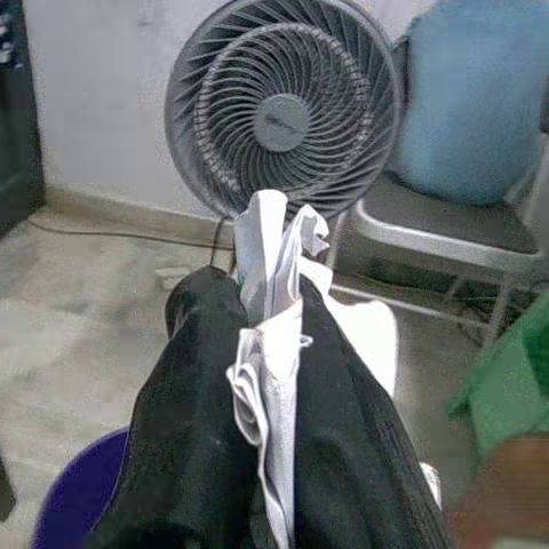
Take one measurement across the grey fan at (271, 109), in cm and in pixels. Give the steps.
True size ≈ 24.8 cm
Edge pixels: (166, 109), (400, 109)
Size in pixels = 400 − 166 = 234 px
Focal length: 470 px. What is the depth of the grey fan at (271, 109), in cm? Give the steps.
Distance from the camera = focal length × true size ÷ size in pixels = 470 × 24.8 ÷ 234 = 49.8 cm
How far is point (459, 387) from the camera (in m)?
1.002
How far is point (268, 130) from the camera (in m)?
0.501
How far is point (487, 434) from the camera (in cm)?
85.8
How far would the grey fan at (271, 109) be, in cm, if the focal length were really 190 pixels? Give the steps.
Distance from the camera = focal length × true size ÷ size in pixels = 190 × 24.8 ÷ 234 = 20.1 cm
